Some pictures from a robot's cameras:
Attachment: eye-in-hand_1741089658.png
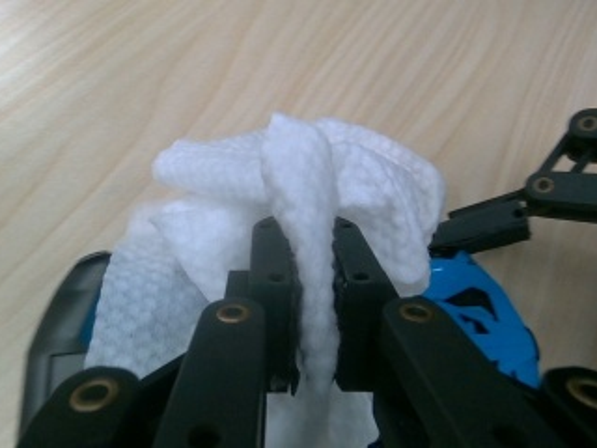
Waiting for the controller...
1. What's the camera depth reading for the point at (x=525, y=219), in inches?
5.1 in
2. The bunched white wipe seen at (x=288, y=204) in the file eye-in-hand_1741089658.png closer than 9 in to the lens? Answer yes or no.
yes
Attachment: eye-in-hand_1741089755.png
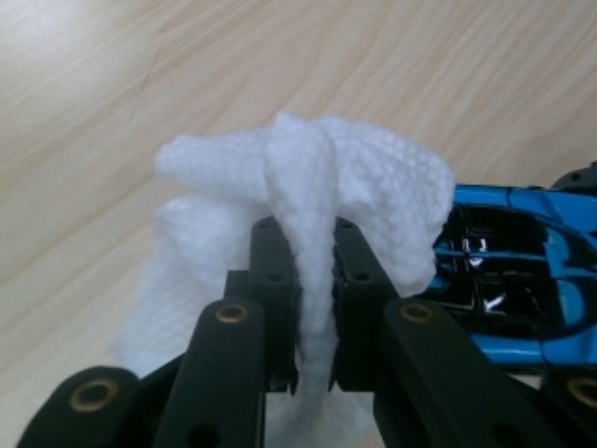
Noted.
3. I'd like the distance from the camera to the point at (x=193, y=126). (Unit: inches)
6.7 in
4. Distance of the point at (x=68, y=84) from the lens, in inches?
6.5 in
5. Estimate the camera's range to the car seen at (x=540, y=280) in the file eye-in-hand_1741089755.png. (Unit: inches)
5.4 in
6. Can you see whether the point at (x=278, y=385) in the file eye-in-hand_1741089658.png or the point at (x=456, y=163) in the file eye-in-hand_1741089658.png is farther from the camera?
the point at (x=456, y=163) in the file eye-in-hand_1741089658.png
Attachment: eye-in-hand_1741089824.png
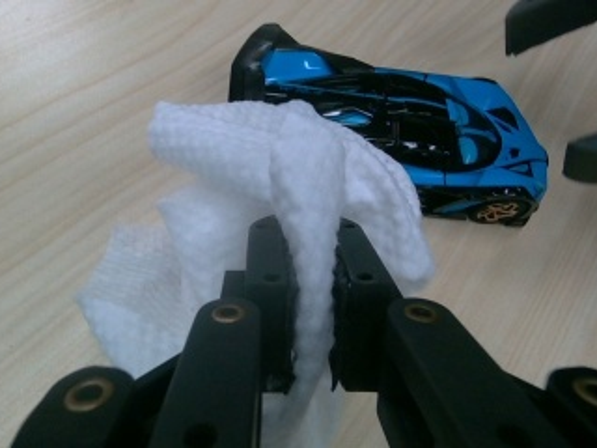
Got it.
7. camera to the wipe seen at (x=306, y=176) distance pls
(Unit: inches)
3.7 in
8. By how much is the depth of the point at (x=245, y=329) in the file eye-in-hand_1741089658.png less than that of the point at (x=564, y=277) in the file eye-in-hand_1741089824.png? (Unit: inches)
5.1 in
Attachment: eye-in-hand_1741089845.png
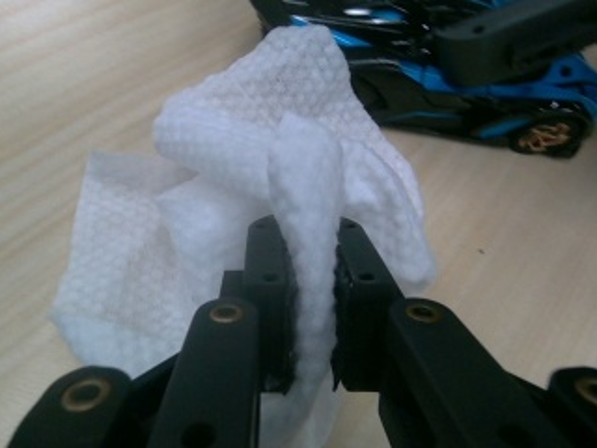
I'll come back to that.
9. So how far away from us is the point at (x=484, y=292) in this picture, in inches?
5.7 in
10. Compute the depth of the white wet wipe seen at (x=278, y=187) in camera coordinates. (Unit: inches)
3.5 in
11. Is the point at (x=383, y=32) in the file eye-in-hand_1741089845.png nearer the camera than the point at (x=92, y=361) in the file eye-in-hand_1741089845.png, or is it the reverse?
the point at (x=92, y=361) in the file eye-in-hand_1741089845.png
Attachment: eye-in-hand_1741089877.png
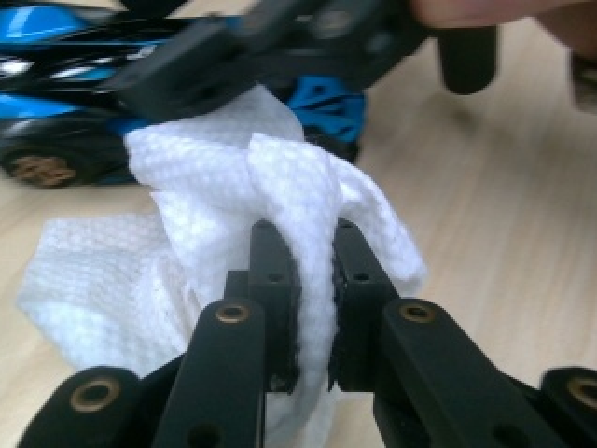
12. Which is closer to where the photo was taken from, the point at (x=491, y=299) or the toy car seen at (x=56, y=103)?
the toy car seen at (x=56, y=103)
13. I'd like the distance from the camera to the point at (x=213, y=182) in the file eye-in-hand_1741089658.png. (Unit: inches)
4.3 in
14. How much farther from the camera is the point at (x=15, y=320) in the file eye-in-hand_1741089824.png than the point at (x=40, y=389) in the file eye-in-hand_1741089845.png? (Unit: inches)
1.1 in
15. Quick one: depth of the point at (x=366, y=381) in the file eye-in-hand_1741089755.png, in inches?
3.0 in
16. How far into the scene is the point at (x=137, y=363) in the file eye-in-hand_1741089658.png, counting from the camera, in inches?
3.3 in
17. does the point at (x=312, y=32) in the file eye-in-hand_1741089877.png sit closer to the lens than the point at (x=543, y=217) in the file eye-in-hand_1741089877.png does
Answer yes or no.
yes
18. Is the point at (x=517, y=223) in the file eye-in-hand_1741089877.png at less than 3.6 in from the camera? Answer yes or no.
no
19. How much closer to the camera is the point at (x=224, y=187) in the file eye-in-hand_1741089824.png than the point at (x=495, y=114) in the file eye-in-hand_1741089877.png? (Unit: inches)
3.9 in
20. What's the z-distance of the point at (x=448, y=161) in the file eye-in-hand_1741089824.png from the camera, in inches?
6.8 in
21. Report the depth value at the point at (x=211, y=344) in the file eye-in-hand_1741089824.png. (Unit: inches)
2.4 in
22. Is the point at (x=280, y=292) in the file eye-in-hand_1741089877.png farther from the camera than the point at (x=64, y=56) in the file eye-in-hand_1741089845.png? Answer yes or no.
no
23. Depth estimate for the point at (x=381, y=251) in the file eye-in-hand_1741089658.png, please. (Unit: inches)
4.2 in
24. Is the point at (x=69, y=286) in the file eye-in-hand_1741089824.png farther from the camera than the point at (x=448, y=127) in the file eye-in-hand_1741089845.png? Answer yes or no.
no
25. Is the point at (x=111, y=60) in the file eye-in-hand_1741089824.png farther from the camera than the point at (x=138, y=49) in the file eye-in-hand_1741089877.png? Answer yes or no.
yes
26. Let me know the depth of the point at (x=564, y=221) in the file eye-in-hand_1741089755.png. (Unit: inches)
6.1 in
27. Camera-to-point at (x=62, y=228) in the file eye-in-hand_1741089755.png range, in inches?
5.6 in
